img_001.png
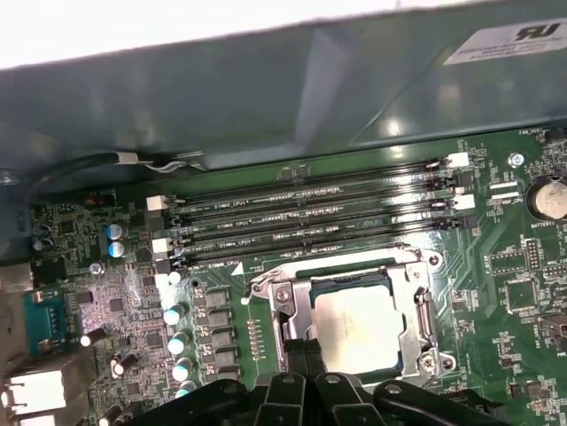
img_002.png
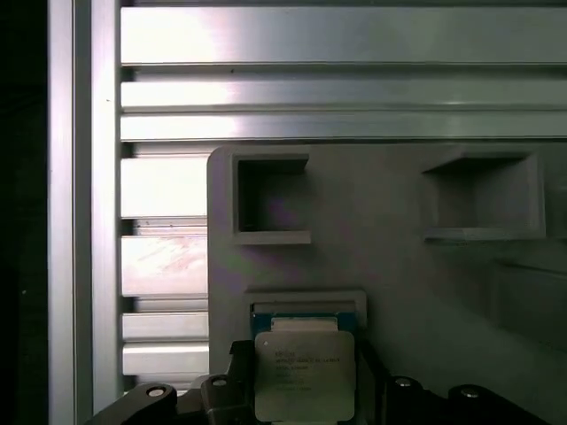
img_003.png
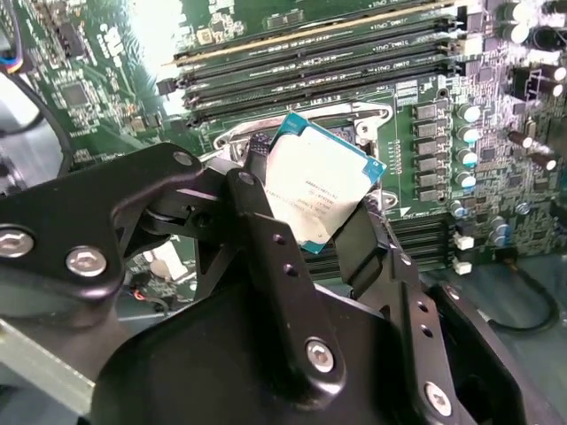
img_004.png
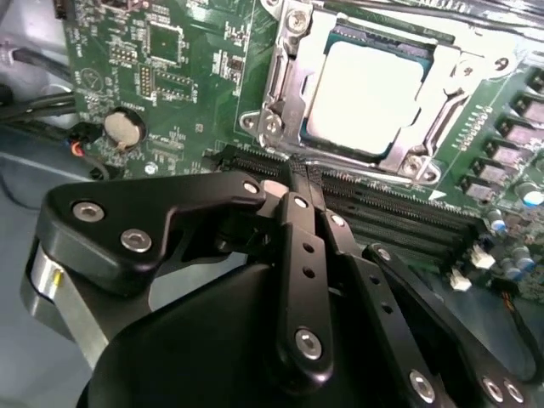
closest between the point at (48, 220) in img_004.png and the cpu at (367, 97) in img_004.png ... The point at (48, 220) in img_004.png
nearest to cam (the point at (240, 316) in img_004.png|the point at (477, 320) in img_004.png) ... The point at (240, 316) in img_004.png
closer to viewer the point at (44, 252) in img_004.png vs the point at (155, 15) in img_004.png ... The point at (44, 252) in img_004.png
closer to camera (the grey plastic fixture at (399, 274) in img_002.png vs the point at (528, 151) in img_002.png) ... The point at (528, 151) in img_002.png
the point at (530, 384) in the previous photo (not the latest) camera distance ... 8.4cm
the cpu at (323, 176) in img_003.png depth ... 14.0cm
